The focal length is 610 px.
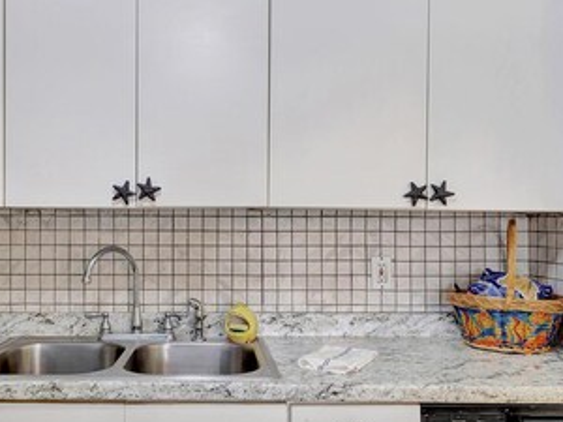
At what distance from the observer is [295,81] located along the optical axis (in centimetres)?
189

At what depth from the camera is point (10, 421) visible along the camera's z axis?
1504mm

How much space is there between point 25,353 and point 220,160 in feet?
3.06

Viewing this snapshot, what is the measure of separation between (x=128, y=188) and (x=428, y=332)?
118 cm

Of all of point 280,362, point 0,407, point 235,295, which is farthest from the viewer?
point 235,295

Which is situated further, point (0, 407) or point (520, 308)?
point (520, 308)

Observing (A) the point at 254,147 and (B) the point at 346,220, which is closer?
(A) the point at 254,147

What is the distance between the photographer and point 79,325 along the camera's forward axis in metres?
2.10

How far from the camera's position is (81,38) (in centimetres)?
182

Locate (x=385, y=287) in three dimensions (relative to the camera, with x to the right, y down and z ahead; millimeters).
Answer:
(366, 278, 2246)

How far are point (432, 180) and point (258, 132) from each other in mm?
559

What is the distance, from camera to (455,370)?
1763 millimetres

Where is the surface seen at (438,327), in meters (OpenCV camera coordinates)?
(0.55, 0.41, 2.24)

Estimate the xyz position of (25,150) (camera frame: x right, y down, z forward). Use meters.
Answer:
(-0.79, -0.19, 1.81)

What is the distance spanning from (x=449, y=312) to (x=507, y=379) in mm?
597

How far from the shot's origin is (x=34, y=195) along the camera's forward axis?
1810mm

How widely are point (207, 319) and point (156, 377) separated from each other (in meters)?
0.56

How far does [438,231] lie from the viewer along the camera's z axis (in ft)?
7.45

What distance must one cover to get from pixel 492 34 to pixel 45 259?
166 cm

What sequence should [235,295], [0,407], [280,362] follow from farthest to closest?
[235,295]
[280,362]
[0,407]

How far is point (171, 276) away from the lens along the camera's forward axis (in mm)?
2159

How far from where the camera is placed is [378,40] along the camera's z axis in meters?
1.92
